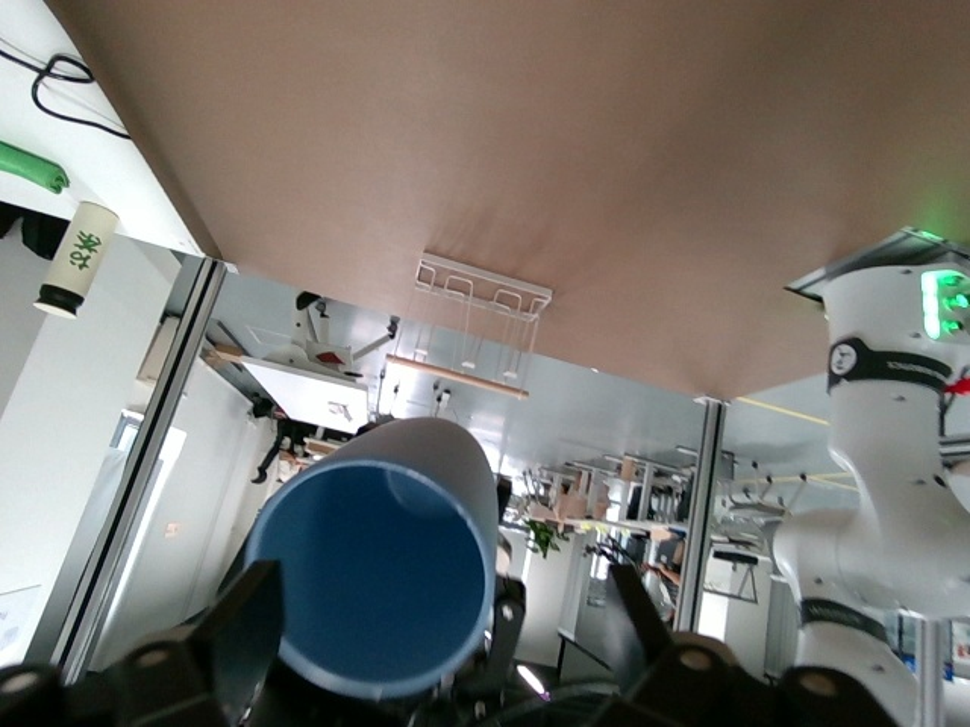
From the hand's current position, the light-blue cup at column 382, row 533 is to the left.
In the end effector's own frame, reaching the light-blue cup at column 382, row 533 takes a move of 3.4 cm left, 2.3 cm down and 8.8 cm forward.
